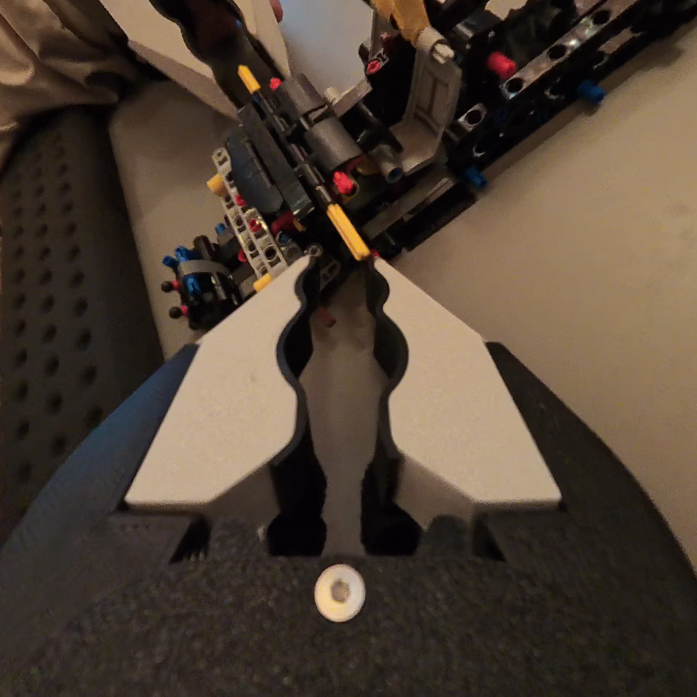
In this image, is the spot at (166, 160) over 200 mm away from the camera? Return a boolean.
true
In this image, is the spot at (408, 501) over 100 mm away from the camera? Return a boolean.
false
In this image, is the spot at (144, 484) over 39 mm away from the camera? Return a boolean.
true
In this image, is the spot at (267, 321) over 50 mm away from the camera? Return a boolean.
true
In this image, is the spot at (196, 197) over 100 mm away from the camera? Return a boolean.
true
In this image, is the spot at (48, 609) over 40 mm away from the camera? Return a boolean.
true
